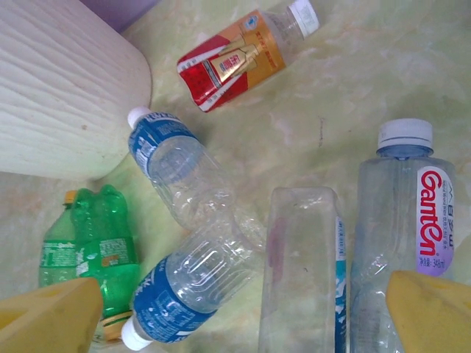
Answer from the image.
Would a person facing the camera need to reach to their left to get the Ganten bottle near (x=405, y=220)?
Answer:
yes
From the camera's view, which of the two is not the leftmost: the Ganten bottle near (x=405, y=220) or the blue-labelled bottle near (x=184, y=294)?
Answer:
the Ganten bottle
